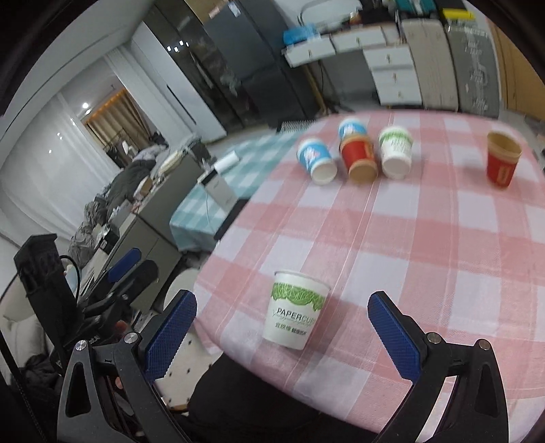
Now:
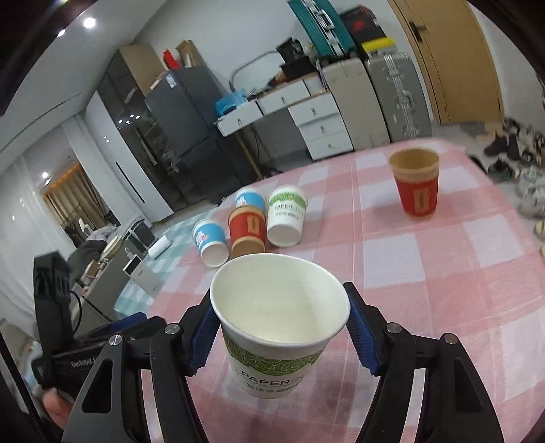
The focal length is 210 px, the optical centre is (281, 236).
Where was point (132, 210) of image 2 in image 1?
[181, 130]
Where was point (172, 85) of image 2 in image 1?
[236, 13]
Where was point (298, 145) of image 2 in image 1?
[365, 86]
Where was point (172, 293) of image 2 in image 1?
[267, 205]
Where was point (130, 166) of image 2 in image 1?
[183, 89]
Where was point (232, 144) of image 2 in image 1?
[296, 75]
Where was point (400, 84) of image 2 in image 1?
[476, 58]
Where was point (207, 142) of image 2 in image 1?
[271, 70]
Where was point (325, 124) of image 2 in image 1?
[398, 73]
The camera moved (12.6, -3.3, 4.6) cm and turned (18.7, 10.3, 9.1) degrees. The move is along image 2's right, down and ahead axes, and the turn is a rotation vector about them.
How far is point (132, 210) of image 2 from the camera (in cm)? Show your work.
Match in image 1: (181, 130)
Lens distortion: too large to triangulate
Estimated depth ~ 268.4 cm
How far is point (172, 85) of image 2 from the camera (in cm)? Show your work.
Match in image 1: (236, 13)
Lens distortion: too large to triangulate
Estimated depth ~ 135.2 cm
